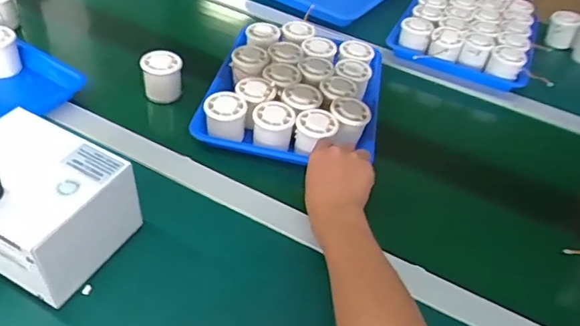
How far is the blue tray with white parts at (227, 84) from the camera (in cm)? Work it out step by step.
Edges: (192, 117), (376, 148)
True size ≈ 28.6 cm
Size in pixels = √((376 − 192)² + (148 − 117)²) = 187 px
Focal length ≈ 500 px
Depth = focal length × true size ÷ size in pixels = 500 × 28.6 ÷ 187 = 76.5 cm
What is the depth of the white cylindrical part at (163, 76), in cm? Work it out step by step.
Edges: (161, 49), (160, 104)
True size ≈ 8.2 cm
Size in pixels = √((161 − 160)² + (104 − 49)²) = 55 px
Depth = focal length × true size ÷ size in pixels = 500 × 8.2 ÷ 55 = 74.5 cm
